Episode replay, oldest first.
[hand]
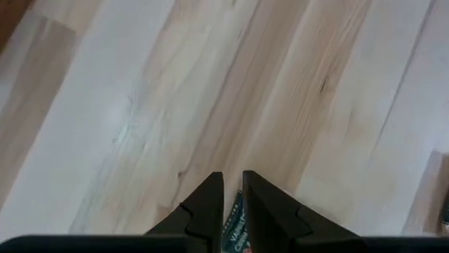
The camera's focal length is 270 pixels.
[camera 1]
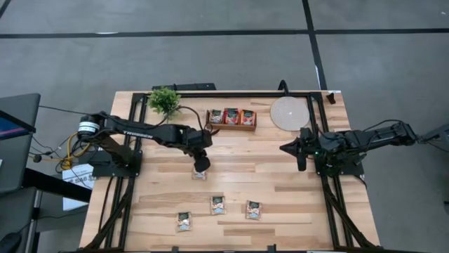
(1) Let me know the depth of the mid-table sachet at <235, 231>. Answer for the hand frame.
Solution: Around 7.1 inches.
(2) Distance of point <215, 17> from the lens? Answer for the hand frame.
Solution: Around 7.5 inches.
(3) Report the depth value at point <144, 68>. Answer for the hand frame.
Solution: Around 7.1 inches.
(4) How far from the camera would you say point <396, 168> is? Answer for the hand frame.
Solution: Around 8.0 inches.
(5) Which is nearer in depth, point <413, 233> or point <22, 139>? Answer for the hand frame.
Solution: Point <22, 139>.
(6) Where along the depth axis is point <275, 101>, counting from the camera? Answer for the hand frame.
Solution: Around 7.6 inches.
